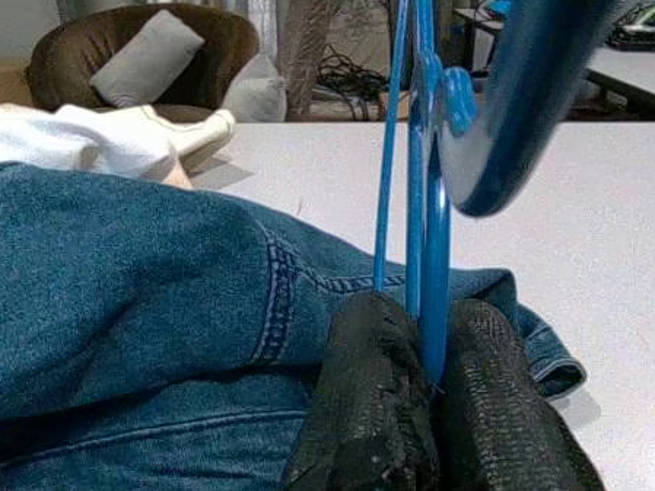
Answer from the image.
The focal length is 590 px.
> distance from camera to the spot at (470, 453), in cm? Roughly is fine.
6 cm
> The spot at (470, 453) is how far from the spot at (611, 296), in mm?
328 mm
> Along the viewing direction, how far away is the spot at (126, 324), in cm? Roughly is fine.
20 cm
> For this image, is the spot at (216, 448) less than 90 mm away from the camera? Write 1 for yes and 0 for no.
0
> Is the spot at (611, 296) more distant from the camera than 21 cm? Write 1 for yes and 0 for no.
1
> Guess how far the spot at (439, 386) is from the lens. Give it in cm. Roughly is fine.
7 cm
